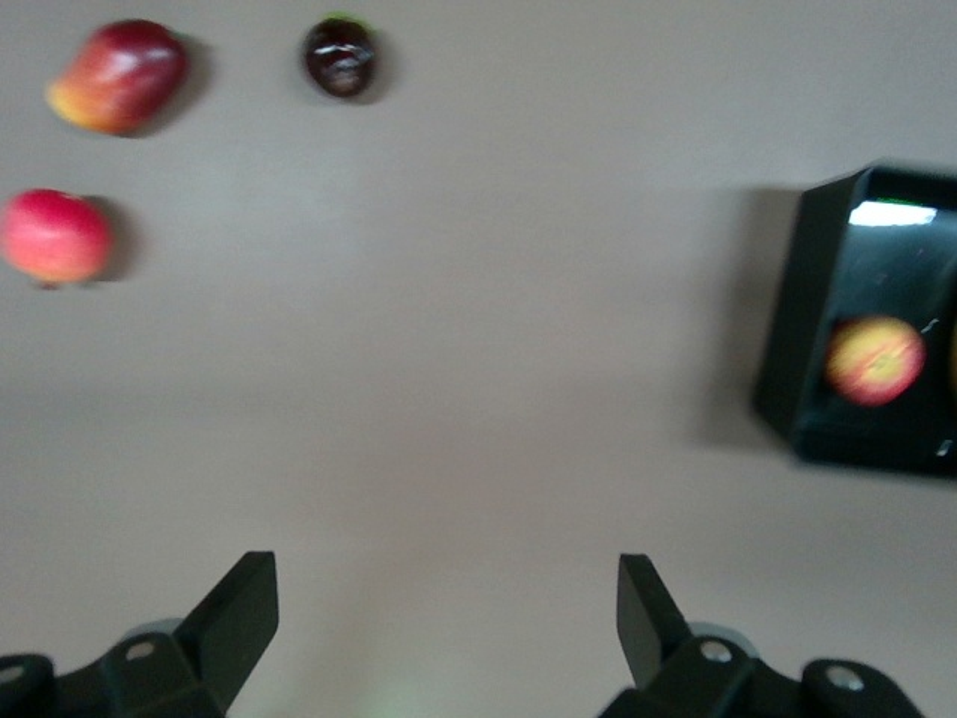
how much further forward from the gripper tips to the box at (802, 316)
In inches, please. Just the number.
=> 13.0
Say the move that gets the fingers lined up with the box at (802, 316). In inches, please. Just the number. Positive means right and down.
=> (11.0, -3.0)
